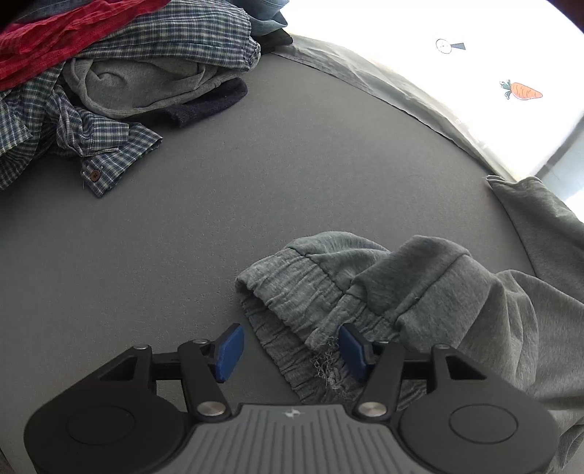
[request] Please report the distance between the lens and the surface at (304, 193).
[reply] roughly 26.4 cm
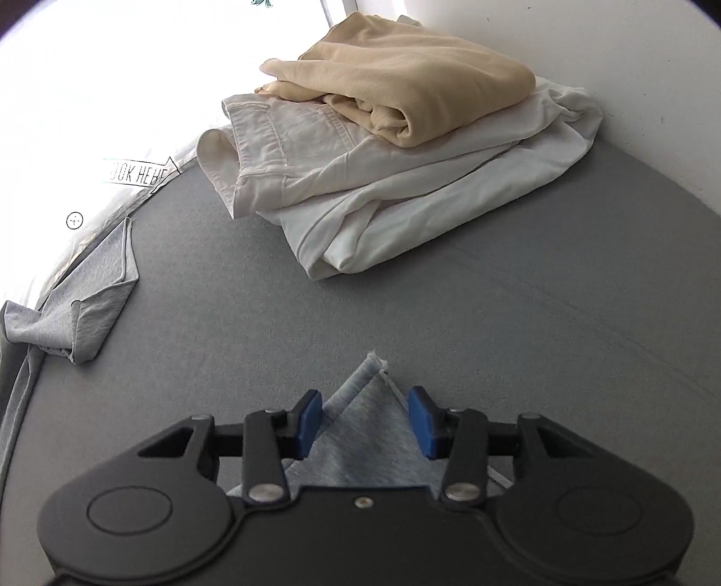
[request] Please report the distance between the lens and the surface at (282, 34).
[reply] roughly 35.2 cm
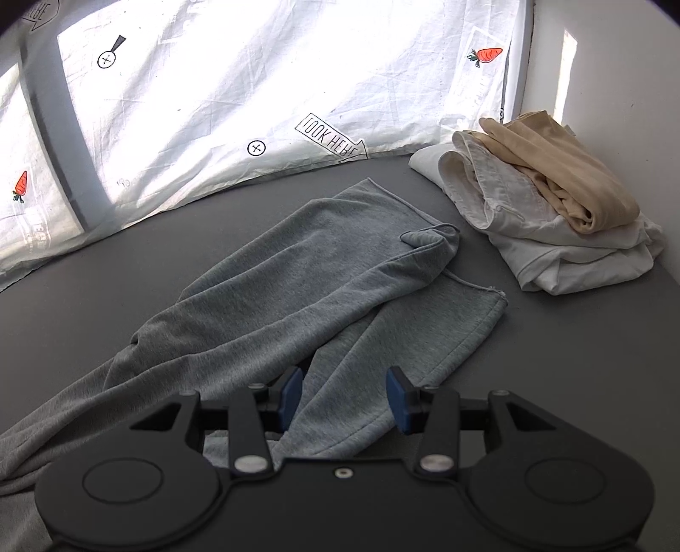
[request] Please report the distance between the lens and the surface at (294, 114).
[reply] roughly 43.7 cm
